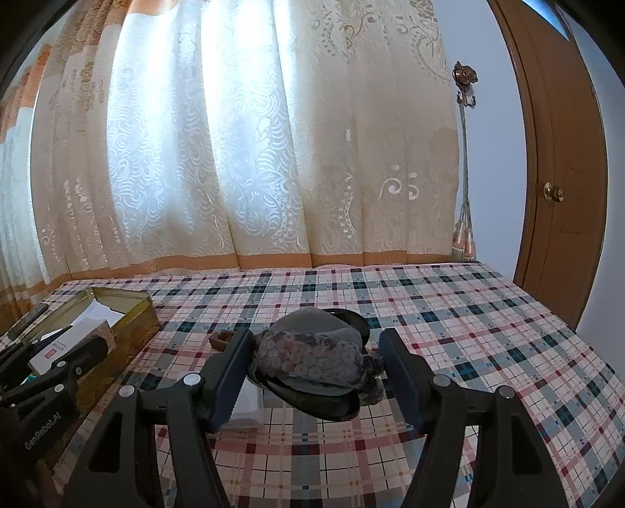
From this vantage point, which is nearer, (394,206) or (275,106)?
(275,106)

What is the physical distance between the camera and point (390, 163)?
0.381 meters

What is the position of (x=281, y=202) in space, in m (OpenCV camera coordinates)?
(-0.061, -0.118, 0.411)

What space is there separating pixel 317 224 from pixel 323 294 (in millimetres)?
140

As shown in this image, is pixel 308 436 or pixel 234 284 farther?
pixel 234 284

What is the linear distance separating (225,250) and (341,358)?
0.421 meters

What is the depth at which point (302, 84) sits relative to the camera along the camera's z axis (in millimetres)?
328

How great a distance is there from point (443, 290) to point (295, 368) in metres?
0.352

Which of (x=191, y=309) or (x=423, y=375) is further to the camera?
(x=191, y=309)

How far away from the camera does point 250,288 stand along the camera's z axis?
0.397m

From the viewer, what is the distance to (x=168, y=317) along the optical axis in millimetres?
314

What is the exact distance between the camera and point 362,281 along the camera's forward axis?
40.4 cm

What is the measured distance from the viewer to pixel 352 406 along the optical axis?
8.1 centimetres

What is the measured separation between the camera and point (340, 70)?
311 millimetres

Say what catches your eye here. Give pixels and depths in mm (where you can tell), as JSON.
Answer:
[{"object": "wooden door", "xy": [563, 156]}, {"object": "checked cloth", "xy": [469, 313], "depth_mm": 290}, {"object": "grey lace-covered hair clip", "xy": [313, 360]}]

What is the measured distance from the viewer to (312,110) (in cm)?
34.9

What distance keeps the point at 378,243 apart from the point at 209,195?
333 millimetres

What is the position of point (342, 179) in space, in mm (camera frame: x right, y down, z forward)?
(48, -158, 401)
